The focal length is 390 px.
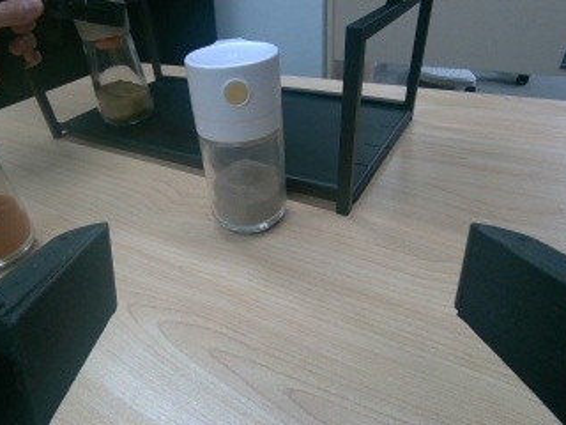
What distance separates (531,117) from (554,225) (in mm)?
220

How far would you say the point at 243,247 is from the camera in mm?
297

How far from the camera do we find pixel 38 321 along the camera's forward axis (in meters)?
0.061

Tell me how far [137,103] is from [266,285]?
320 mm

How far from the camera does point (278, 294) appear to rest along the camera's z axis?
256mm

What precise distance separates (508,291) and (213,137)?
0.679 ft

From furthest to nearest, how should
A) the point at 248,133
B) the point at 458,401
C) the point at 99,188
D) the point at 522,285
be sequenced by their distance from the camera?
the point at 99,188, the point at 248,133, the point at 458,401, the point at 522,285

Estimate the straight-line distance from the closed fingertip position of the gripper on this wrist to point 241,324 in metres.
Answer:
0.140

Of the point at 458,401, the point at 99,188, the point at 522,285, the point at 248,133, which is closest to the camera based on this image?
the point at 522,285

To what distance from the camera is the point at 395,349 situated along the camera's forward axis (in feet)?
0.721

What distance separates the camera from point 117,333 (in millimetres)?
232

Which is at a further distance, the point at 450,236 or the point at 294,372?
the point at 450,236

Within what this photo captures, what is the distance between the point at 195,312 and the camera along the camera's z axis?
0.244 metres

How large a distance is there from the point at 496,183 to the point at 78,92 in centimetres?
66.4

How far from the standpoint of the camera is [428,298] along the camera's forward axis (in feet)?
0.822

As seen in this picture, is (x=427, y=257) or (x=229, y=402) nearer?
(x=229, y=402)

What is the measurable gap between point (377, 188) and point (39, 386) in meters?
0.325

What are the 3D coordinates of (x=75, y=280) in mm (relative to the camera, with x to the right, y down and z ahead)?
(-41, 13, 73)

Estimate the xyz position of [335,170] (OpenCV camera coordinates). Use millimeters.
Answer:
(46, -38, 352)

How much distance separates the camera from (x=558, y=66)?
4.475 feet

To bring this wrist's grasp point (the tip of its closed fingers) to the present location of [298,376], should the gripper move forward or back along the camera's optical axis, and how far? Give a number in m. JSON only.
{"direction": "forward", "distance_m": 0.095}

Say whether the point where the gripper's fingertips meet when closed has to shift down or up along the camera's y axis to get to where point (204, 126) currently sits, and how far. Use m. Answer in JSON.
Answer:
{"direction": "up", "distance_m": 0.064}

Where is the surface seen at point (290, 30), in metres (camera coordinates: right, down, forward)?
(0.032, -0.796, 1.692)

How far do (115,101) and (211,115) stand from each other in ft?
0.880

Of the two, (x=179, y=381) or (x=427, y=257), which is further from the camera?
(x=427, y=257)

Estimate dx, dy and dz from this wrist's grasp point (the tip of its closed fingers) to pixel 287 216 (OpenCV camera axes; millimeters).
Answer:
(4, -3, 213)

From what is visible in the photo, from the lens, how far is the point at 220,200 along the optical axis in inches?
11.52
